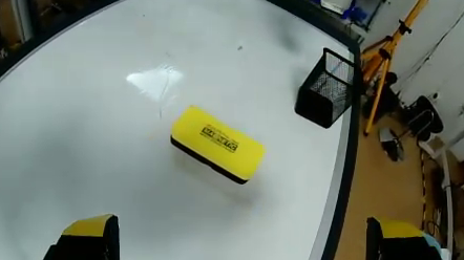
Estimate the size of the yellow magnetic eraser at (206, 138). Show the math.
True span ≈ 10.8 cm
Edges: (176, 121), (256, 167)
Span in the image = √((256 - 176)² + (167 - 121)²) = 92 px
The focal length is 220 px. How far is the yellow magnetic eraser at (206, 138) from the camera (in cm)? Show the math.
Distance from the camera = focal length × true span / span in the image = 220 × 10.8 / 92 = 25.8 cm
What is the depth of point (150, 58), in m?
0.336
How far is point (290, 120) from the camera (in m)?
0.349
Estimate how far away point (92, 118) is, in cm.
24.4
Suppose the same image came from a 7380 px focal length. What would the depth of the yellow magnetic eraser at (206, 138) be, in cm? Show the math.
Distance from the camera = focal length × true span / span in the image = 7380 × 10.8 / 92 = 866.3 cm
